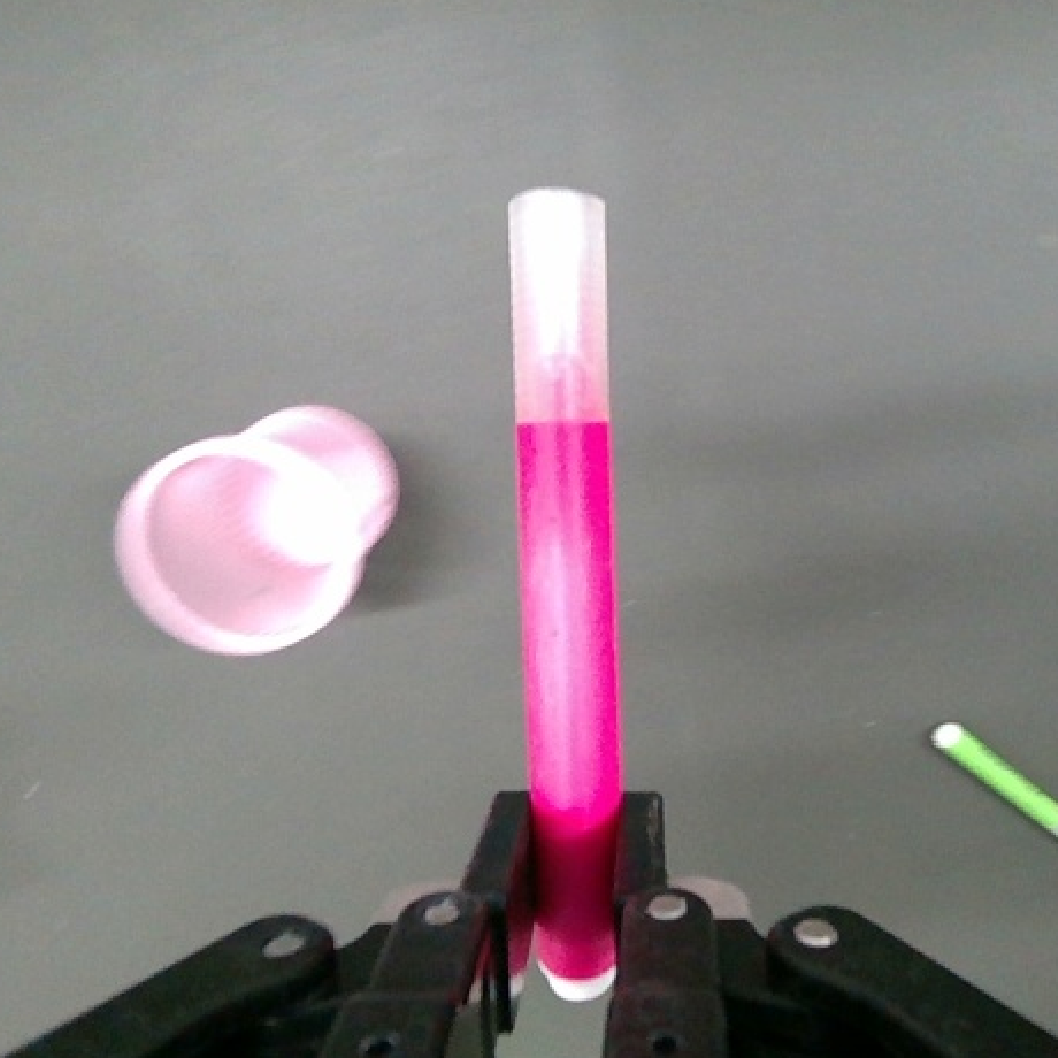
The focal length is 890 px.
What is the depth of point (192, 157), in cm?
40.1
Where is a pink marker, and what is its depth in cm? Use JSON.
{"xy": [562, 560], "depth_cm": 14.1}
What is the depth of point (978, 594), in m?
0.493
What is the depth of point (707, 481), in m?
0.463
